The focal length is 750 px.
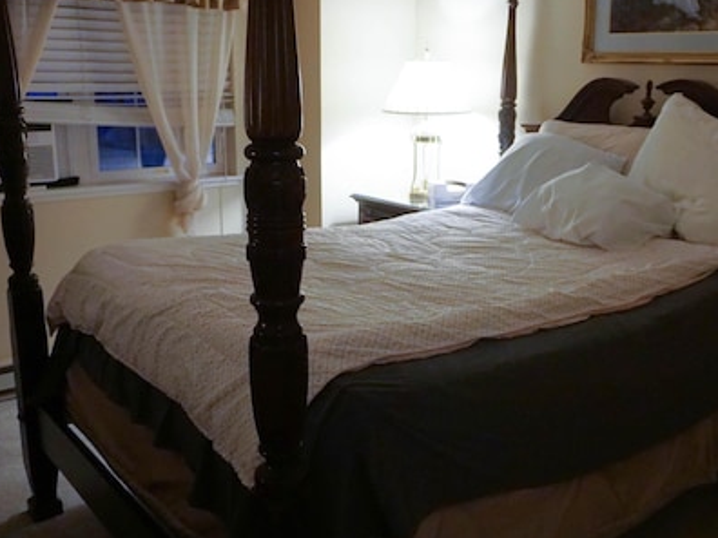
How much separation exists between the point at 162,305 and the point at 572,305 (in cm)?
99

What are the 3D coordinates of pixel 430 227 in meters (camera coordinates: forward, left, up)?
(2.72, -0.26, 0.15)

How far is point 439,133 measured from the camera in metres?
3.84

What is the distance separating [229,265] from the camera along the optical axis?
2.16 m

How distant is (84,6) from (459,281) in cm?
231

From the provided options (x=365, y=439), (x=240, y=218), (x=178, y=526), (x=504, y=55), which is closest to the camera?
(x=365, y=439)

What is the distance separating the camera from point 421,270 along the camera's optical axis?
2.16 m

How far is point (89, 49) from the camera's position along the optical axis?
3.43 metres

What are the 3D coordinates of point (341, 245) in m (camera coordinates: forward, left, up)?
(2.46, 0.05, 0.08)

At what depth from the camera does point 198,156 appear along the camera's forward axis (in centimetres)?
367

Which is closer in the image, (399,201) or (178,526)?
(178,526)

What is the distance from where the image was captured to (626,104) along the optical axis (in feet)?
9.80

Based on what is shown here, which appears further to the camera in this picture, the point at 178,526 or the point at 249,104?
the point at 178,526

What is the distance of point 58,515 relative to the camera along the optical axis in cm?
248

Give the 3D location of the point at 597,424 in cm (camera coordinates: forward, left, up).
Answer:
(172, -56, -37)

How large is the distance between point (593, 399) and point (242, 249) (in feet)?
3.84

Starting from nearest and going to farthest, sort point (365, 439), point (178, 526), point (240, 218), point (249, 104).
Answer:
point (249, 104) < point (365, 439) < point (178, 526) < point (240, 218)

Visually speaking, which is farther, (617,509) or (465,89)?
(465,89)

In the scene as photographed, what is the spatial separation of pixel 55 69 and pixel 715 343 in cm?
286

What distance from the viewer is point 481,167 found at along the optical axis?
3.71 metres

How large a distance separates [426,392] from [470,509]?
0.29m

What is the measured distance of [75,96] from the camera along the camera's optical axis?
3426 millimetres

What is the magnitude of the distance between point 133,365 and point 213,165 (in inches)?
87.6
